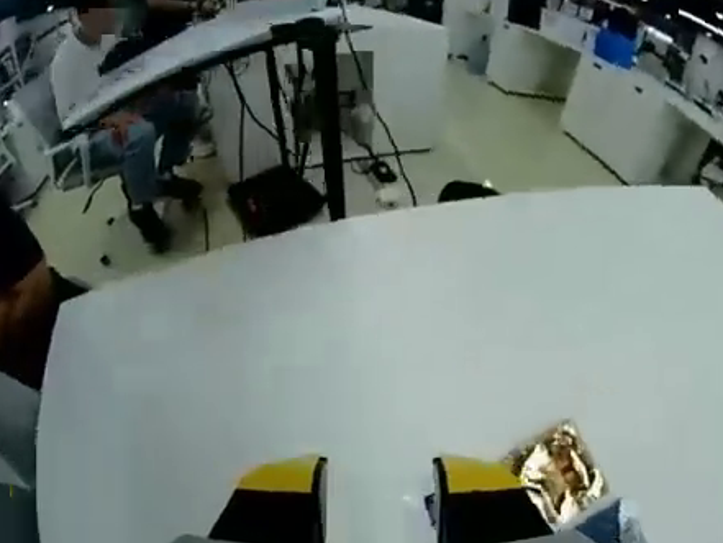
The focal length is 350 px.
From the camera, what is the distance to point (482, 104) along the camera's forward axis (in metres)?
2.613

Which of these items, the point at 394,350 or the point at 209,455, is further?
the point at 394,350

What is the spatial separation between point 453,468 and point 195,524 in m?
0.175

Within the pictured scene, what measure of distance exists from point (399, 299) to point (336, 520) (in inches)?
6.75

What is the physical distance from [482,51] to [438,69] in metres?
2.234

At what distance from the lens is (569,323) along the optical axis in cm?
25.4

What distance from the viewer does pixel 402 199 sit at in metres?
1.613

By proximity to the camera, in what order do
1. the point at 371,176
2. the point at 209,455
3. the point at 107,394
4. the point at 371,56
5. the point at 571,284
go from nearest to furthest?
the point at 209,455, the point at 107,394, the point at 571,284, the point at 371,56, the point at 371,176

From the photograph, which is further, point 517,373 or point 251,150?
point 251,150

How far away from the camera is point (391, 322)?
0.260 meters

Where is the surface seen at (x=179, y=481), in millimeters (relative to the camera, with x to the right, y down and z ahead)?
(-124, 134, 175)

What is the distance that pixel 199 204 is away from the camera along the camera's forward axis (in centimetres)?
163.3

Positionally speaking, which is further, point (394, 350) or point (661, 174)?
point (661, 174)

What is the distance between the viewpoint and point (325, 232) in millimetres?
331

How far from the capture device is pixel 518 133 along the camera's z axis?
2229mm

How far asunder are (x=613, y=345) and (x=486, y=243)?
15.5 cm

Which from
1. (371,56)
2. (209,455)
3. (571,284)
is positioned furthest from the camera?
(371,56)

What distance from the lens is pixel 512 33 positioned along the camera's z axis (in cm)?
241.4

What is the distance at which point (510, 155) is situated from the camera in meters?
1.982

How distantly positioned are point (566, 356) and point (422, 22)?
75.79 inches

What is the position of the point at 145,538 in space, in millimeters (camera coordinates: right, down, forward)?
(-149, 170, 143)

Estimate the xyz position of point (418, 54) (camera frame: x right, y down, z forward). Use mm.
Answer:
(265, -1084, 1465)

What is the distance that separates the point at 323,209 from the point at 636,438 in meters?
1.477
